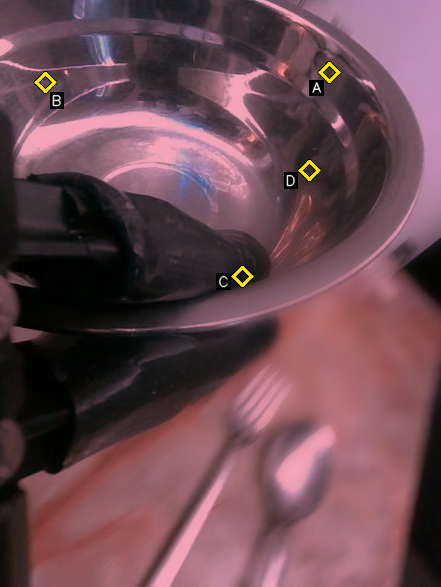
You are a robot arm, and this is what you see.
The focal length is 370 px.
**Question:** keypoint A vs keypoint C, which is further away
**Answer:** Seen from the camera, of keypoint A and keypoint C the further one is keypoint A.

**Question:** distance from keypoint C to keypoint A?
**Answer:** Straight-line distance, keypoint C to keypoint A: 10.2 cm.

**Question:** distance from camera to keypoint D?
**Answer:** Keypoint D is at a depth of 13.0 cm.

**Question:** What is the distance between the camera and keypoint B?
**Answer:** The picture puts keypoint B at a depth of 13.8 cm.

